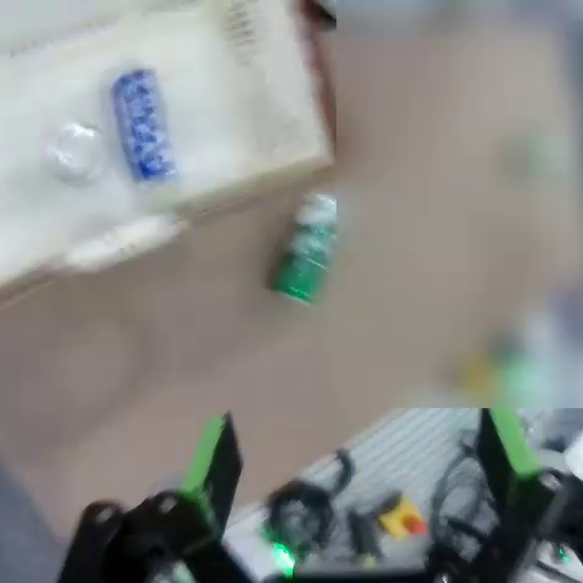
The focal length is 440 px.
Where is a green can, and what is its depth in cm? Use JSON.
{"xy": [300, 276], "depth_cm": 51.8}
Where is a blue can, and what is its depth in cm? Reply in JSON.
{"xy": [141, 120], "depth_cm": 40.2}
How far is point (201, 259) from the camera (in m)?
0.50
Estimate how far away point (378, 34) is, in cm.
57.2
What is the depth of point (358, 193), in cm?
59.7
